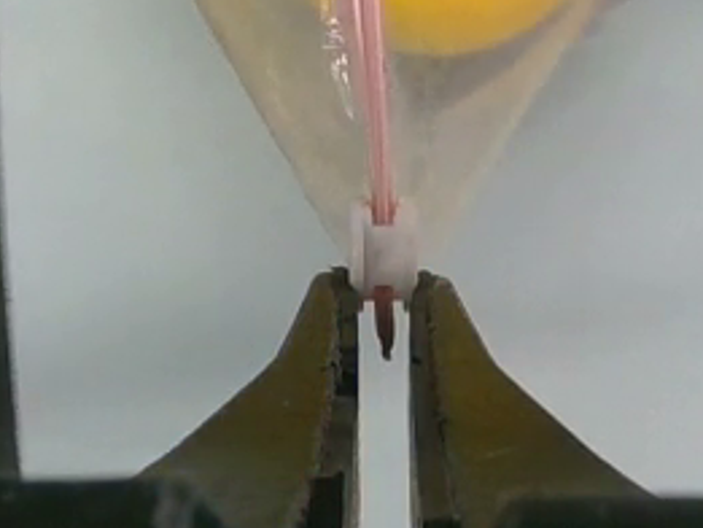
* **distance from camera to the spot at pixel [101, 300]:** 16.0 inches
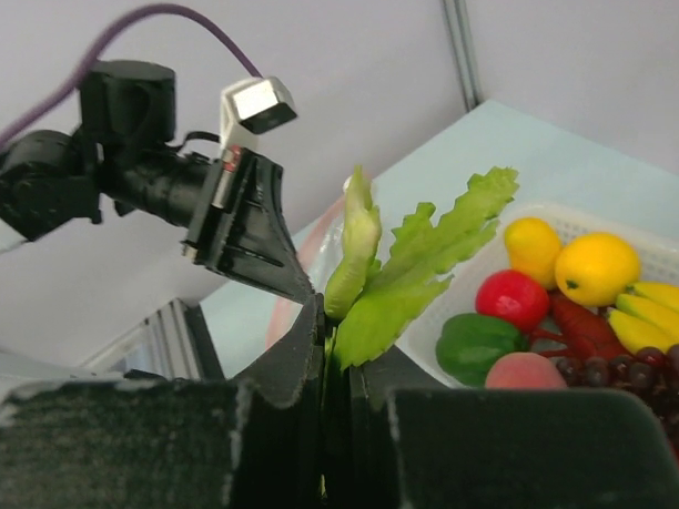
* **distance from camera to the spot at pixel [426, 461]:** 1.2 inches
